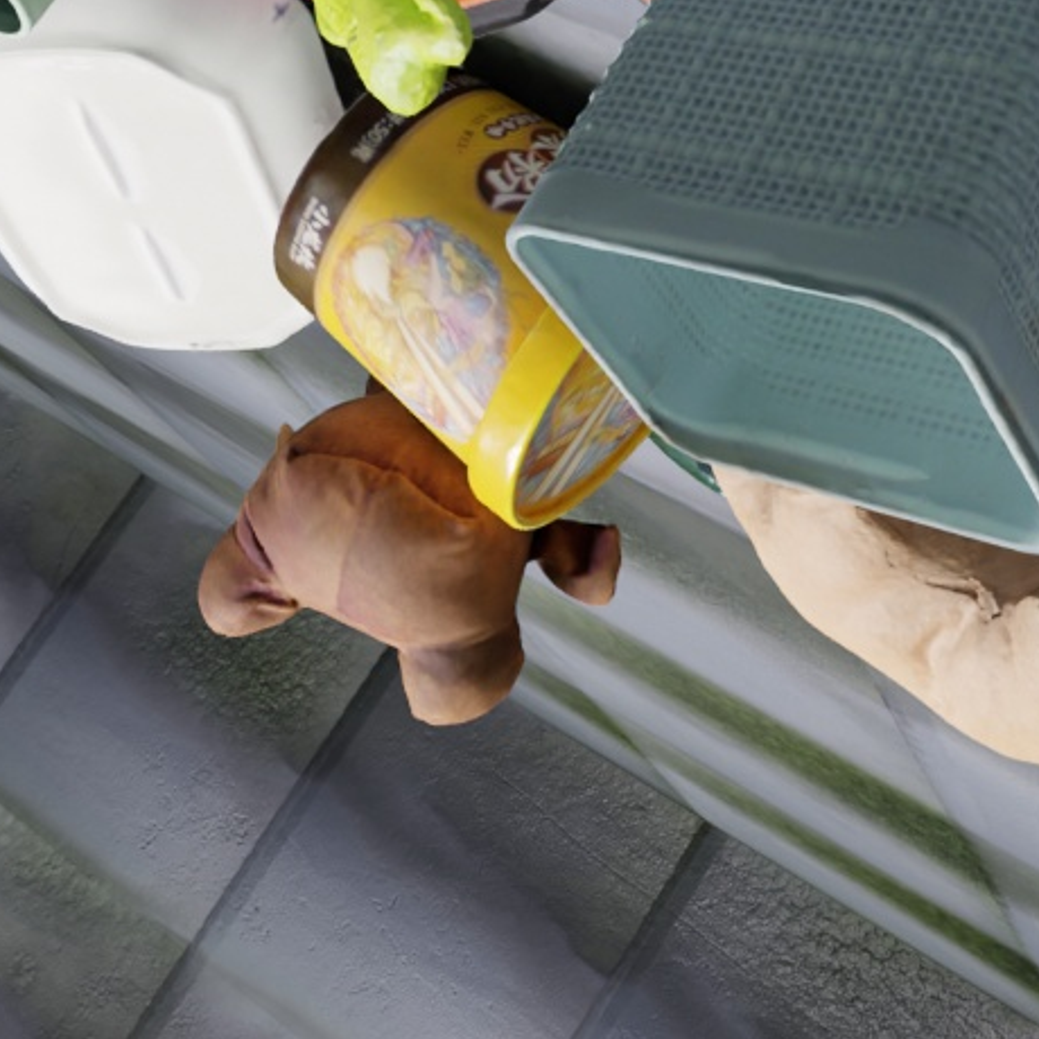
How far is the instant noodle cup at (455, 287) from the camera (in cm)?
66.0
